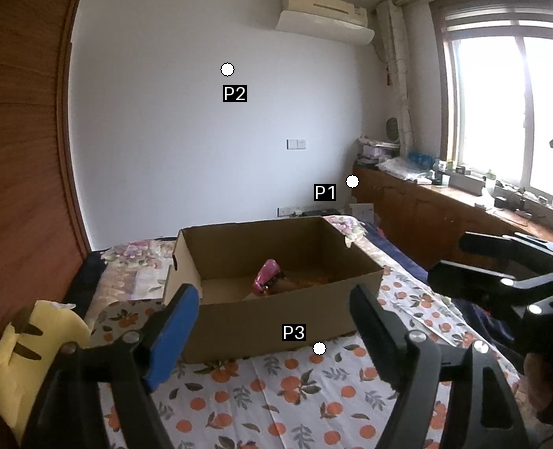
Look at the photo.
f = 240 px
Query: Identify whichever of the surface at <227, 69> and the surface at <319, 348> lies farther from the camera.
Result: surface at <227, 69>
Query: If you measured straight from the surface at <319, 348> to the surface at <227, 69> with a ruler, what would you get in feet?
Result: 6.4
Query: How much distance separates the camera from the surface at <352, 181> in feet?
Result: 7.4
